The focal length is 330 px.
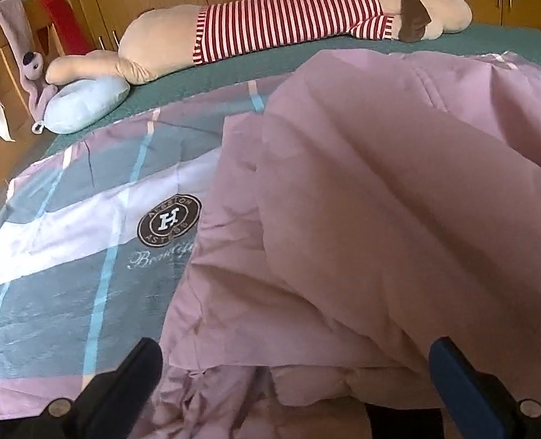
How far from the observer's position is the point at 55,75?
0.685 meters

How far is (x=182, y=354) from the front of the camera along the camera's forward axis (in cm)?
17.6

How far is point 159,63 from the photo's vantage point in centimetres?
78.8

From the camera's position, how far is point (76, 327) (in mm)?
264

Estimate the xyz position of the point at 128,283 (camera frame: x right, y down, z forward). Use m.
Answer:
(-0.139, 0.060, 0.292)

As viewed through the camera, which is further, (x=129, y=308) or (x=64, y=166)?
(x=64, y=166)

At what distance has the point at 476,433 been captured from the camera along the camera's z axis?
5.7cm

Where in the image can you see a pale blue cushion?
(86, 101)

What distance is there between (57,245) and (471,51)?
95.1 cm

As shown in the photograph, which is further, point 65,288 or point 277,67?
point 277,67

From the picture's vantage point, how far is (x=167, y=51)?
77.3 cm

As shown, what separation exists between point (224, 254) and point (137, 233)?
0.616 feet

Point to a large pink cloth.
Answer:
[400, 208]

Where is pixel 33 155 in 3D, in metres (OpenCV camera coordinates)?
(-0.606, -0.176, 0.660)

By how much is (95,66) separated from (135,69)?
0.381 feet

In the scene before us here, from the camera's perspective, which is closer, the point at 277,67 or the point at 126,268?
the point at 126,268

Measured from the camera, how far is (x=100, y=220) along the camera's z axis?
0.380m

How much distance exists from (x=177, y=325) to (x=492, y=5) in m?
1.476

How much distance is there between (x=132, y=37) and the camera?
2.511 ft

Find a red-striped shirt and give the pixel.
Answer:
[294,15]
